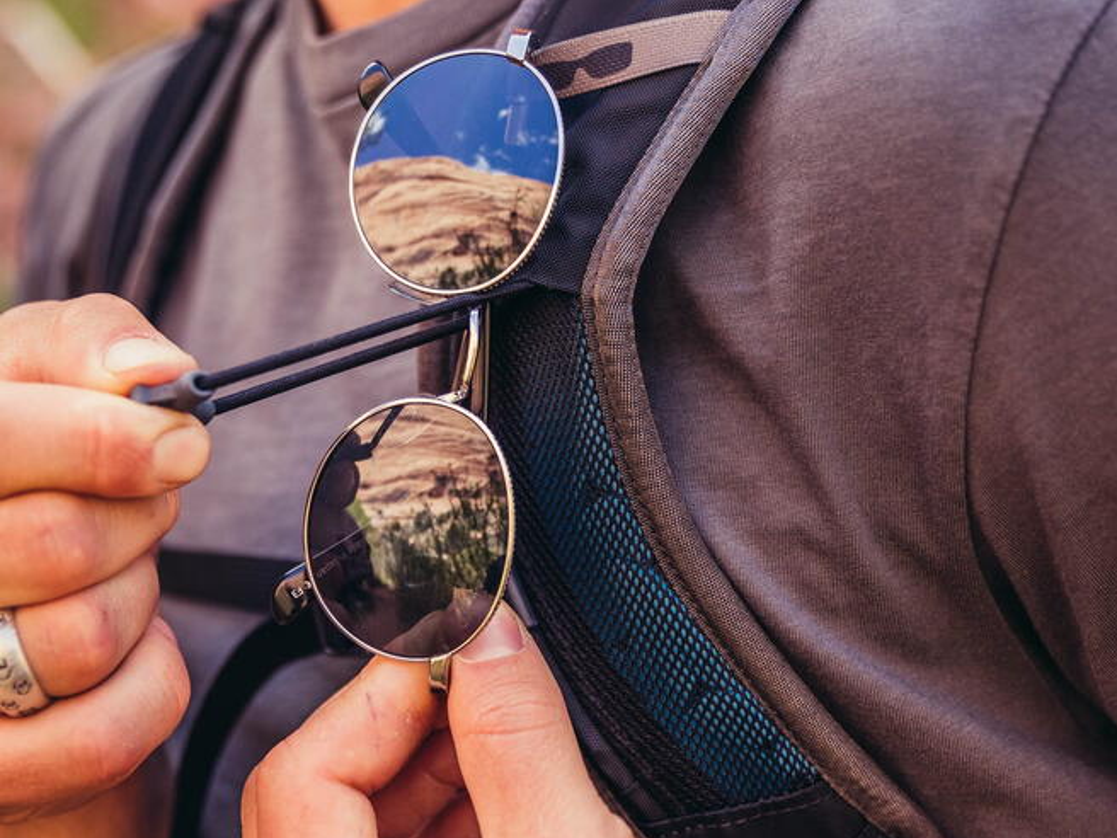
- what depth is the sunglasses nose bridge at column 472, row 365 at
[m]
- 0.443 m
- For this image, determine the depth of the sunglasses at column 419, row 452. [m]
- 0.439 m
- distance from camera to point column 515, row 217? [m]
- 0.440 m
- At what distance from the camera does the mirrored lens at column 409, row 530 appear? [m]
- 0.439 m
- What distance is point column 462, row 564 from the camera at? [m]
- 0.436 m
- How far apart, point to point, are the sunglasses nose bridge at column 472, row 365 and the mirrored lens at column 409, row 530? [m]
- 0.036 m
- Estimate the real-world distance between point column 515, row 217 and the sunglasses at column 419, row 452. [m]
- 0.052 m
